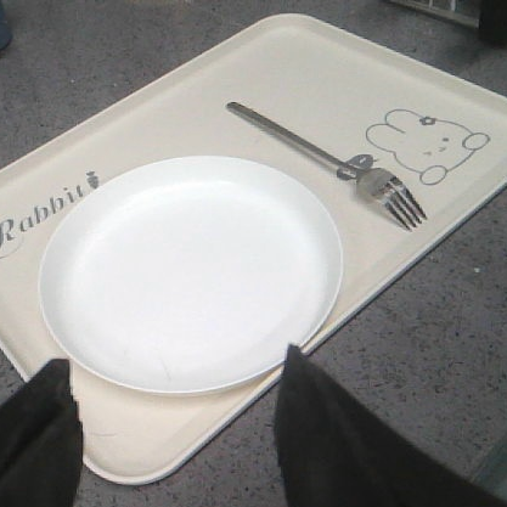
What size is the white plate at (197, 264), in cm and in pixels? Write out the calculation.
Actual size: about 18.1 cm
Edge pixels: (40, 275), (341, 275)
Apparent size = 341 - 40 = 301 px
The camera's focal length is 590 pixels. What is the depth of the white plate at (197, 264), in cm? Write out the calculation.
Distance = focal length * actual size / apparent size = 590 * 18.1 / 301 = 35.5 cm
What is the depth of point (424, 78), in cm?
46.5
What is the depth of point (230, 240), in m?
0.39
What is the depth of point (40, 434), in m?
0.10
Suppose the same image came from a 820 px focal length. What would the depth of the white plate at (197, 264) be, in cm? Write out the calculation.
Distance = focal length * actual size / apparent size = 820 * 18.1 / 301 = 49.3 cm
